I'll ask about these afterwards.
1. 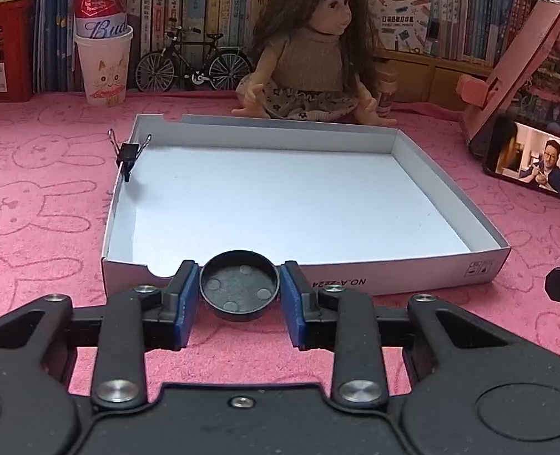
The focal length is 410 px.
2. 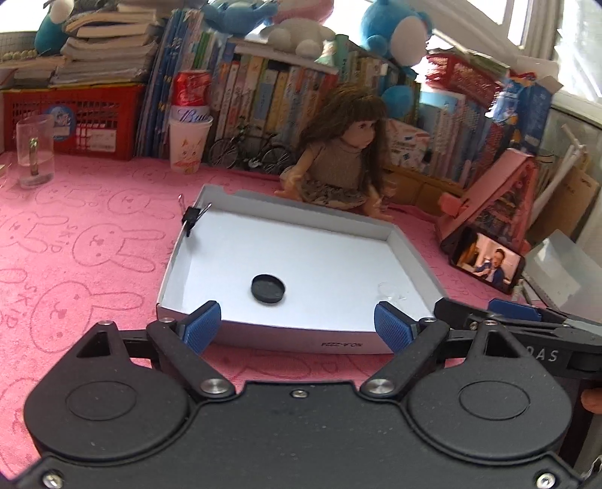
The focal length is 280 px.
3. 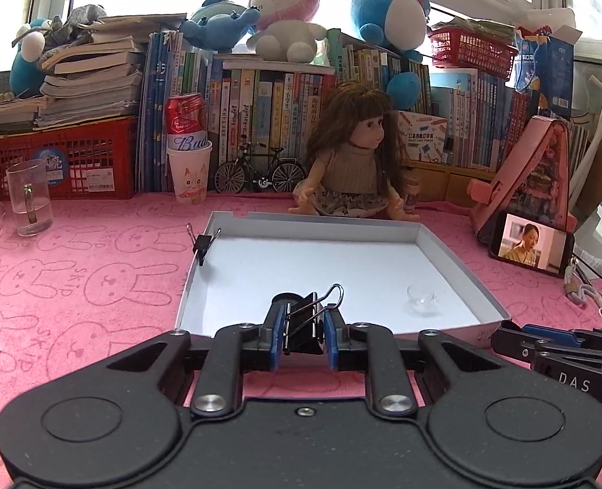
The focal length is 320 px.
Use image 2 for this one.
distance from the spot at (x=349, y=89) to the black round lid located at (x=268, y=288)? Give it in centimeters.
35.5 centimetres
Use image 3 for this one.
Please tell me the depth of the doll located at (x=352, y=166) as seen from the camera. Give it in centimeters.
51.6 centimetres.
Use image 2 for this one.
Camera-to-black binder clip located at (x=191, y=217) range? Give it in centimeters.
Approximately 28.8 centimetres.
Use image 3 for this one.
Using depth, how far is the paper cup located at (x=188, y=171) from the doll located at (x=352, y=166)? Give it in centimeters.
Around 27.1 centimetres.
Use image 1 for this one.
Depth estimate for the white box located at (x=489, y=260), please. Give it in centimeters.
Somewhere near 30.1 centimetres.
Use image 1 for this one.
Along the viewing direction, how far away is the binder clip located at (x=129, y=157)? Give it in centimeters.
That's 32.7 centimetres.
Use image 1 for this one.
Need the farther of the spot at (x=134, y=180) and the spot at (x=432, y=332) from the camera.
Farther: the spot at (x=134, y=180)
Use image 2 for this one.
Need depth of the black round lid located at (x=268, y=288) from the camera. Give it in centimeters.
Looks like 27.8 centimetres.
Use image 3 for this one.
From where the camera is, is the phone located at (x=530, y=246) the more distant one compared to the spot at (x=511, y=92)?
No
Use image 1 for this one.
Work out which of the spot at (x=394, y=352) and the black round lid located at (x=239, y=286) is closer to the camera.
The black round lid located at (x=239, y=286), by the look of it.
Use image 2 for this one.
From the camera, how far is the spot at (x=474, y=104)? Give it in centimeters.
Approximately 56.9 centimetres.
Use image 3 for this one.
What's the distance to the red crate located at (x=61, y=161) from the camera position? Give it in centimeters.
Roughly 46.9 centimetres.
